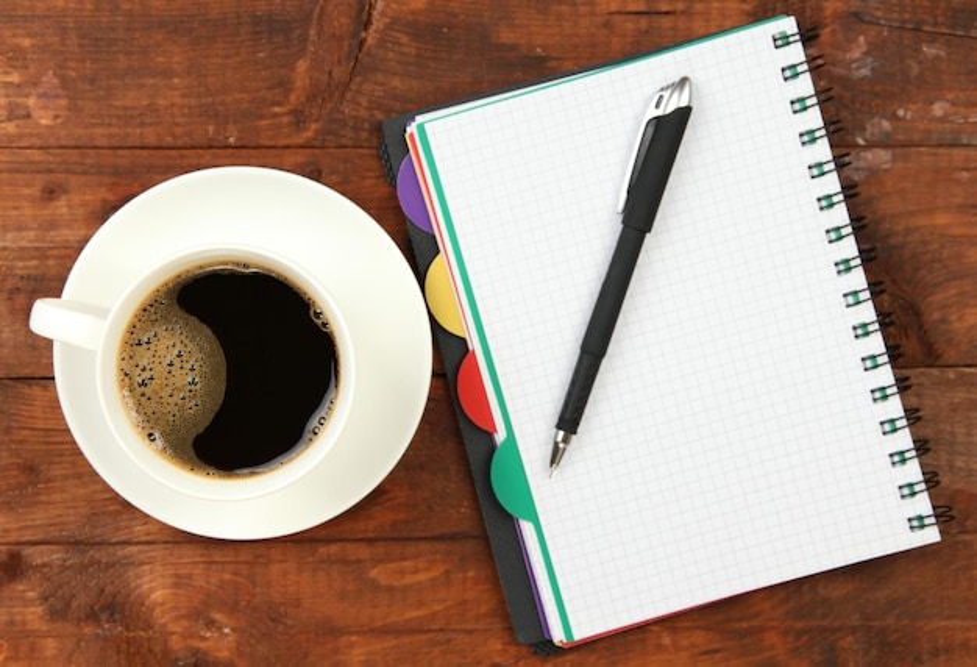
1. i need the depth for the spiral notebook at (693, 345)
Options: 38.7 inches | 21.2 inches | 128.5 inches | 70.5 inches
21.2 inches
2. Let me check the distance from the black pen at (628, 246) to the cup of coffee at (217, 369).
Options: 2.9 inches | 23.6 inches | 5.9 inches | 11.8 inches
5.9 inches
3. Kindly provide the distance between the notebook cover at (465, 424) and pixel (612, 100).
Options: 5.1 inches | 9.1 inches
5.1 inches
